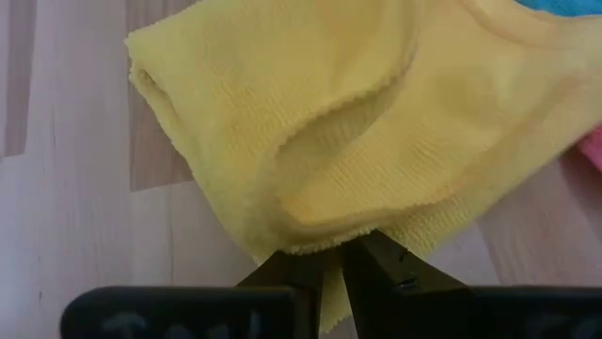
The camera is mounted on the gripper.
Tell me the distance from the camera to pixel (219, 216). Use cm. Answer: 10.8 centimeters.
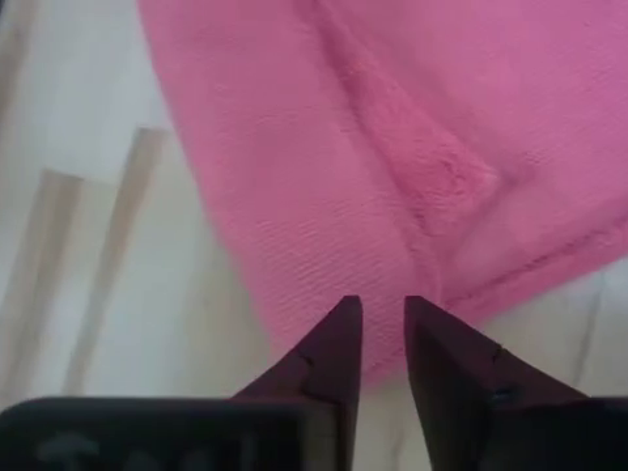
Tell me the distance from the camera to pixel (199, 420). Use cm. Answer: 3.5 centimeters.
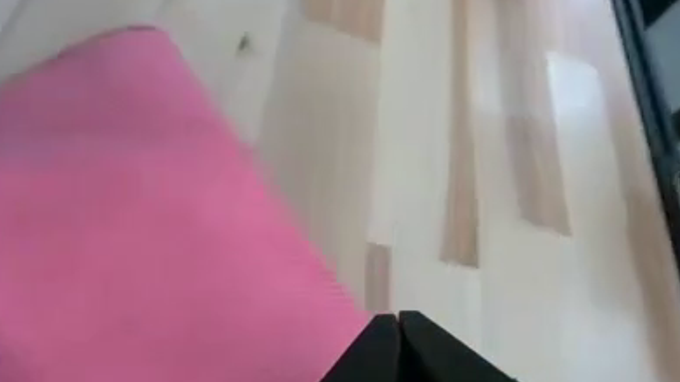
Tell me the distance from the camera to pixel (632, 313). Use cm. Answer: 21.7 centimeters.
